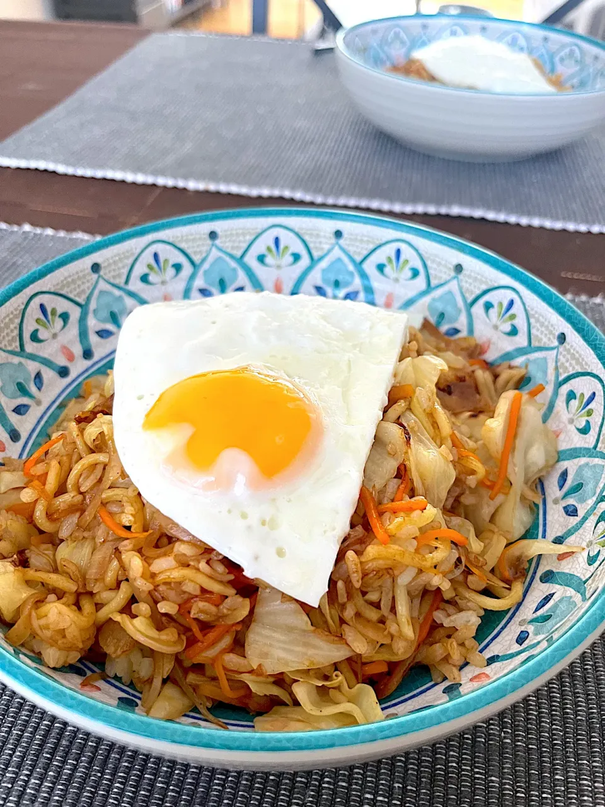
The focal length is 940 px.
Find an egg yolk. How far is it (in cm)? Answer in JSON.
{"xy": [238, 417], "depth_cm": 26.5}
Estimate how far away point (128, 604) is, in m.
0.263
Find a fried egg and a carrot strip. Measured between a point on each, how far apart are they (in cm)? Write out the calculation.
Fried egg: pixel (256, 423), depth ≈ 26.5 cm
Carrot strip: pixel (409, 662), depth ≈ 26.0 cm
Difference across the image ≈ 7.9 cm
Depth difference = 26.5 − 26.0 = 0.5 cm
Distance = √(difference across the image² + depth difference²) = √(7.9² + 0.5²) = 7.9 cm
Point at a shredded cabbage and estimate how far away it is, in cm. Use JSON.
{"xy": [519, 459], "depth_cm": 29.2}
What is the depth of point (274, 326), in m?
0.308
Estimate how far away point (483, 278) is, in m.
0.342
